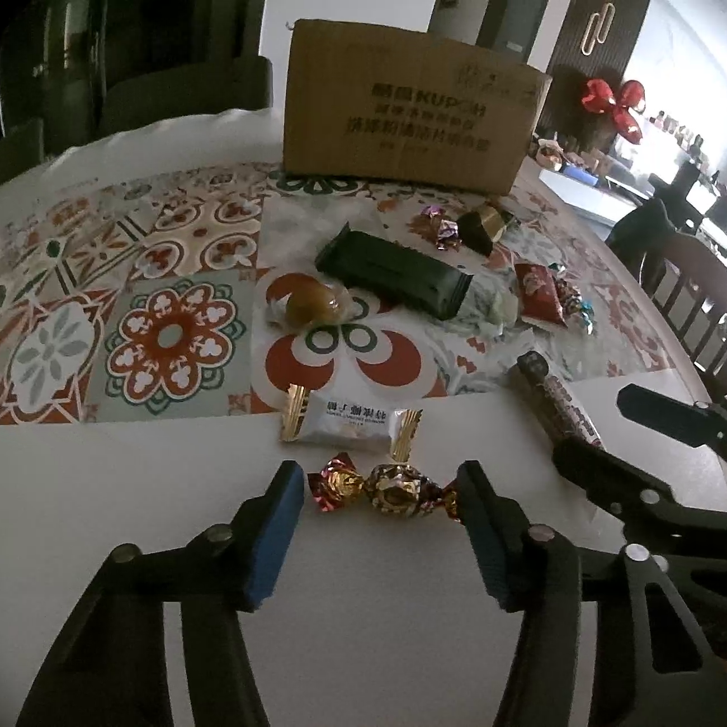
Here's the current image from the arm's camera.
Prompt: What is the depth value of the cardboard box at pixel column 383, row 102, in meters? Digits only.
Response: 0.21

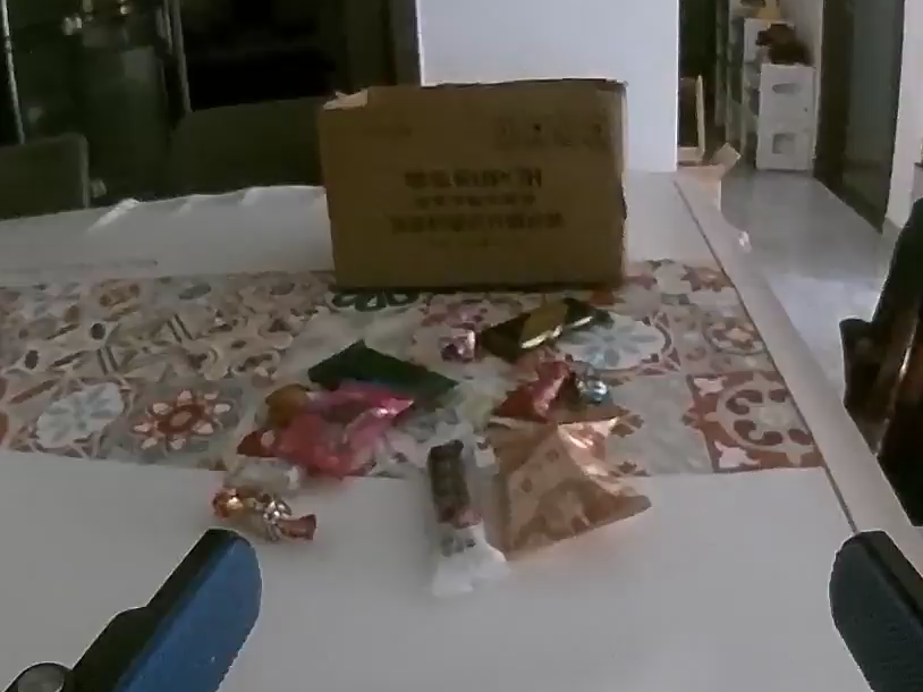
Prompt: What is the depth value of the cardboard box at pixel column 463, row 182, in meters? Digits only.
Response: 0.51

